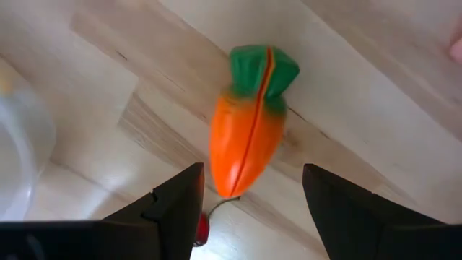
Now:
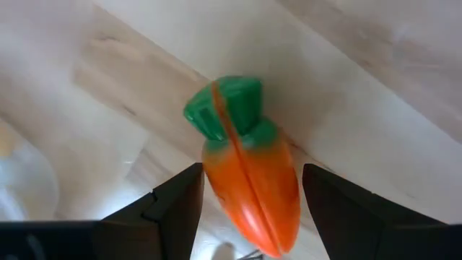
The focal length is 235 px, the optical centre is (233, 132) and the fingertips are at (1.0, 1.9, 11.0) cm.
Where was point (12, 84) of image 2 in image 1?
[13, 26]
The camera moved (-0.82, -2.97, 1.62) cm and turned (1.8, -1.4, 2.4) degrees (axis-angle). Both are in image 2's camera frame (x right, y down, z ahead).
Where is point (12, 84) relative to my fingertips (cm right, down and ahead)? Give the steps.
In image 1: (13, 26)
Lens distortion: small
Corrected for the turn = (13, 26) rotated by (-1.8, 1.4, -2.4) degrees = (22, 46)
Disparity in y = 46 − 84 = -38 px
Pixels from centre = 46 − 132 = -86 px
Depth = (focal length × move down − pixels from centre × move ahead) / disparity = (235 × (-2.97) − (-86) × 1.62) / (-38) = (-697.95 − (-139.32)) / (-38) = -558.63 / (-38) = 14.7 cm
Right of the camera ≈ -14.0 cm
Down from the camera ≈ -3.0 cm
From the fingertips = (right, down, depth) − fingertips = (-14.0, -3.0, 14.7) − (1.0, 1.9, 11.0) = (-15.0, -4.9, 3.7) cm
If I closed now, would that point be between the fingertips? no
